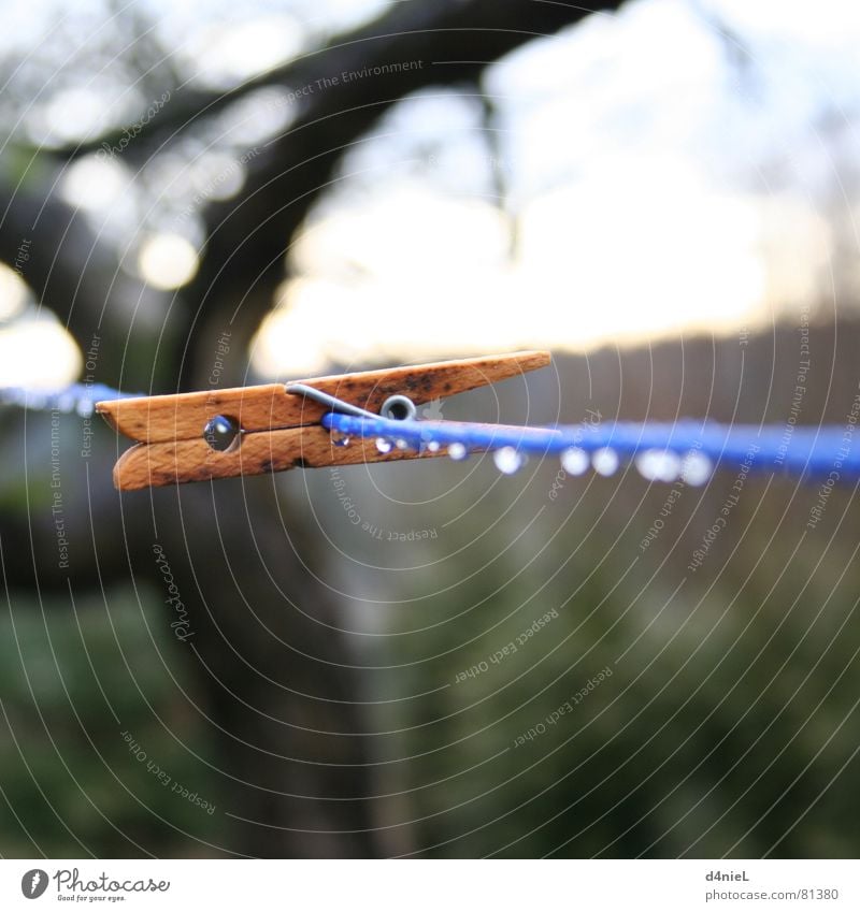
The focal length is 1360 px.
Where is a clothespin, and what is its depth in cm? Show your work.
Pixel: (283, 419)
Opposite edges: (118, 461), (547, 364)
Apparent size = sqrt((547 - 118)^2 + (461 - 364)^2) = 440 px
True size: about 7.0 cm
Depth = focal length * true size / apparent size = 1360 * 7.0 / 440 = 21.6 cm
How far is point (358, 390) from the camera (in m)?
0.22
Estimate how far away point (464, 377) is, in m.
0.22
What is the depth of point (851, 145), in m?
0.28
